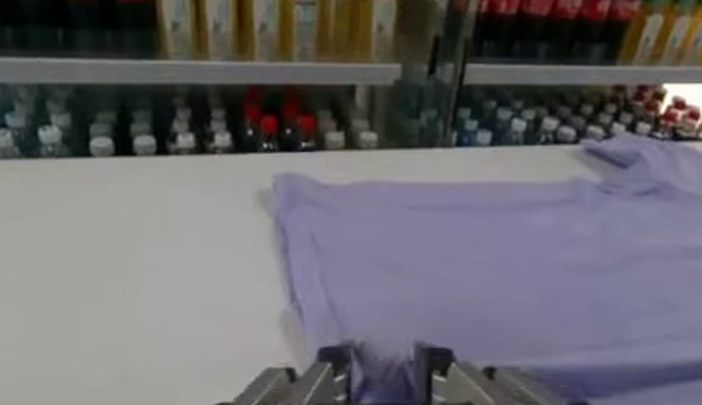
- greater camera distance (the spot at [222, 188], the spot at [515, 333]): The spot at [222, 188]
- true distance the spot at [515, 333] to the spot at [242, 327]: 157 mm
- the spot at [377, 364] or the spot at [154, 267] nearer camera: The spot at [377, 364]
